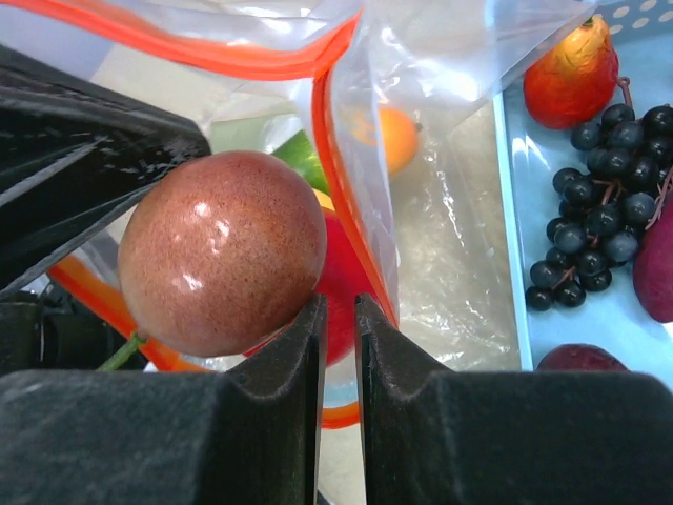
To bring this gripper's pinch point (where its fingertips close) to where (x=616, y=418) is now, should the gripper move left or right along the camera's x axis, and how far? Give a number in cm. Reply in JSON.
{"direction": "right", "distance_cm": 2.3}

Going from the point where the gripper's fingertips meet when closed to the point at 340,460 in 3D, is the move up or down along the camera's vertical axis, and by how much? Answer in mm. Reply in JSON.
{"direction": "down", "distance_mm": 144}

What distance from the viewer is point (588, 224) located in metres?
0.256

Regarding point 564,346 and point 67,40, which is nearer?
point 564,346

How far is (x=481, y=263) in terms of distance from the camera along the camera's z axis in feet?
0.999

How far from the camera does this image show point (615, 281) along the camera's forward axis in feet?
0.888

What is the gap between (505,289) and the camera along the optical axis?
29.6 cm

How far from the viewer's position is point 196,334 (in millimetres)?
112

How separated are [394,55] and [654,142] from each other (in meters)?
0.206

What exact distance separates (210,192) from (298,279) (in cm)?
3.4

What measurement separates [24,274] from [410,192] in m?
0.265

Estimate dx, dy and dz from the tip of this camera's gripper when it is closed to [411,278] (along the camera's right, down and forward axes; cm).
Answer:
(5.4, 0.0, 16.9)

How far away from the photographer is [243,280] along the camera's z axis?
0.110 m

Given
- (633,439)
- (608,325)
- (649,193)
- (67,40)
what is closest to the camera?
(633,439)

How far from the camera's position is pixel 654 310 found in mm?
245

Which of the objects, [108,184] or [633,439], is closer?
[633,439]

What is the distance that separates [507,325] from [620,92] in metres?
0.177

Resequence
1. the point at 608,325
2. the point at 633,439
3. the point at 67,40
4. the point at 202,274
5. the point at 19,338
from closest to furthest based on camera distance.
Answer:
the point at 633,439 < the point at 202,274 < the point at 608,325 < the point at 19,338 < the point at 67,40

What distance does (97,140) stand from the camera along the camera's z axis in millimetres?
110

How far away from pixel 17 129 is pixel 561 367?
26.7 cm

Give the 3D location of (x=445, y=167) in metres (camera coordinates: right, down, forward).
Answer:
(0.080, -0.071, 0.324)

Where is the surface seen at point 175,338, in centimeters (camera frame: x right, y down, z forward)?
(-4.7, 2.2, 11.4)

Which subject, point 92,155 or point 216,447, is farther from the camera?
point 92,155

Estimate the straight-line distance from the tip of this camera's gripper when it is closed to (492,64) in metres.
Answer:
0.183

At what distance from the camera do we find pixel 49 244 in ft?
0.384

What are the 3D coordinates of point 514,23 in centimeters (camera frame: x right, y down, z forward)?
(11.1, -15.2, 26.4)

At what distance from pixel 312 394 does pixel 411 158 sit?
0.265 metres
